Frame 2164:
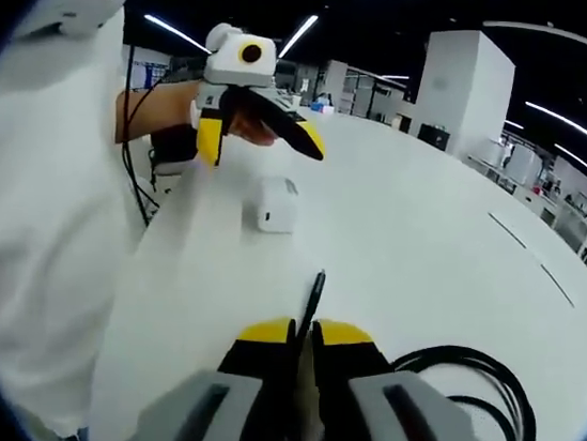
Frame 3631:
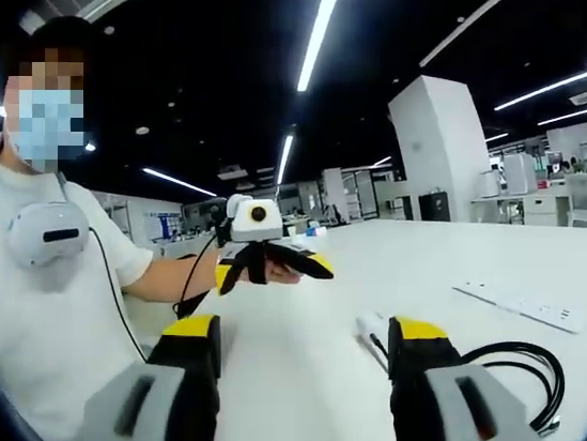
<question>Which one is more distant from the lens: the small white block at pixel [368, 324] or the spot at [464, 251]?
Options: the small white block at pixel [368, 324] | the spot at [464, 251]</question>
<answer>the spot at [464, 251]</answer>
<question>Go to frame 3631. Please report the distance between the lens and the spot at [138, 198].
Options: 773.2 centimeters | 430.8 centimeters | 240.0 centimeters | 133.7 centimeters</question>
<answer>430.8 centimeters</answer>
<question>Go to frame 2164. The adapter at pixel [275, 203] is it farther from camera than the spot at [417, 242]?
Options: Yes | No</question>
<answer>No</answer>
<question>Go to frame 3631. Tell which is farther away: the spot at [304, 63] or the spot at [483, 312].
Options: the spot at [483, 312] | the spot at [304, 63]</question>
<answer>the spot at [304, 63]</answer>
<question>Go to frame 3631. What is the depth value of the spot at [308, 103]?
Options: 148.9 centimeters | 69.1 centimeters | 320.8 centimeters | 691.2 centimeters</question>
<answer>320.8 centimeters</answer>
